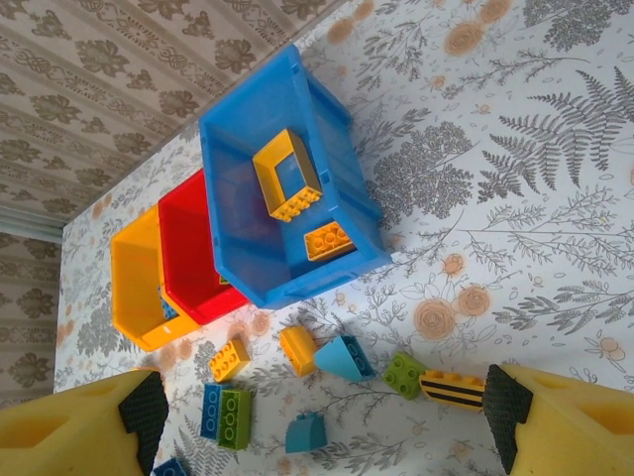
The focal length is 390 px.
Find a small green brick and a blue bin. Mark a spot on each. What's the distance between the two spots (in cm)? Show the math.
Small green brick: pixel (401, 376), depth: about 35.7 cm
Blue bin: pixel (261, 257), depth: about 44.5 cm
Difference across the image: about 17.8 cm
Depth difference = 44.5 - 35.7 = 8.8 cm
Distance = sqrt(difference across the image^2 + depth difference^2) = sqrt(17.8^2 + 8.8^2) = 19.9 cm
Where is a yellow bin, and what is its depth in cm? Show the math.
Location: (140, 319)
Edge pixels: (122, 229), (163, 344)
Span in pixels = sqrt((163 - 122)^2 + (344 - 229)^2) = 122 px
Physical span: about 18.3 cm
Distance = focal length * physical span / span in pixels = 390 * 18.3 / 122 = 58.5 cm
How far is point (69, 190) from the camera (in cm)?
83.6
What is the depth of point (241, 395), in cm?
45.5
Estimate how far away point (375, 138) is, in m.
0.456
